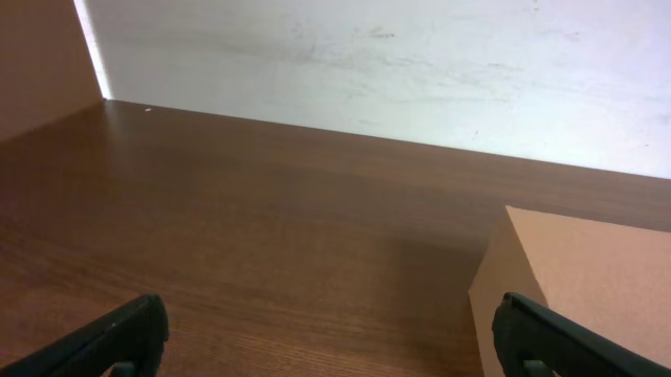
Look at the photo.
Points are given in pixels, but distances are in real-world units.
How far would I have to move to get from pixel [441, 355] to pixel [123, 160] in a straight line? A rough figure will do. ~478 mm
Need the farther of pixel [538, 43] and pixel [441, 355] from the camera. Pixel [538, 43]
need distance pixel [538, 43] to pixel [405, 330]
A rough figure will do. ~466 mm
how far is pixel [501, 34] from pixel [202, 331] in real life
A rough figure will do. ~543 mm
